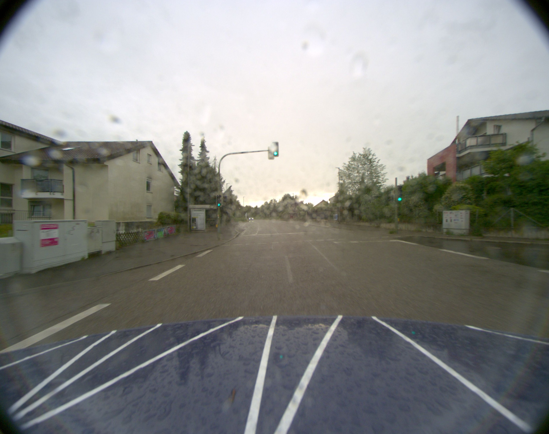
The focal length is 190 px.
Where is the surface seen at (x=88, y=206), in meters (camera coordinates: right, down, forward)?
(-15.09, -1.05, 15.53)

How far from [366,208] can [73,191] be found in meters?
27.1

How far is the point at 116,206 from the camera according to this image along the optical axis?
16365mm

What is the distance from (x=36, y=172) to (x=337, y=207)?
37345 mm

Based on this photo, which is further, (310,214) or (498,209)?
(310,214)

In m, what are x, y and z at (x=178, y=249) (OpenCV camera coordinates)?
(-5.09, 1.61, 10.12)

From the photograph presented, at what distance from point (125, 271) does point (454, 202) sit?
1784 centimetres

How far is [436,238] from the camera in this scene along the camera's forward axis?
35.1ft

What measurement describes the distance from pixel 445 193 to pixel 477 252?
19.8ft

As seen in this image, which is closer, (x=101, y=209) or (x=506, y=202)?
(x=506, y=202)

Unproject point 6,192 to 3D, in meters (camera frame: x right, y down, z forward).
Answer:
(-21.50, -2.13, 15.42)

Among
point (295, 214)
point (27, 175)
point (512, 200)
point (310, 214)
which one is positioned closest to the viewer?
point (512, 200)

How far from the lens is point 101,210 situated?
15618mm

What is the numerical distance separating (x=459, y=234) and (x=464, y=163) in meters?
15.9

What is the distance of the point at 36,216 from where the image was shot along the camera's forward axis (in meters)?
16.0

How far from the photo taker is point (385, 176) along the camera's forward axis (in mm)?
26346

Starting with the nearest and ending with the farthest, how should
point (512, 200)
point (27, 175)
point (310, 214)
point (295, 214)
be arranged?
1. point (512, 200)
2. point (27, 175)
3. point (310, 214)
4. point (295, 214)

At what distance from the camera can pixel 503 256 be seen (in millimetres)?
10093

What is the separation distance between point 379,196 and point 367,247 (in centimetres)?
1532

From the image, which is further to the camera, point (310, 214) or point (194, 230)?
point (310, 214)

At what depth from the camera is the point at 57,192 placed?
14405mm

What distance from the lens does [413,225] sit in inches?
583

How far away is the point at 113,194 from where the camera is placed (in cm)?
1610
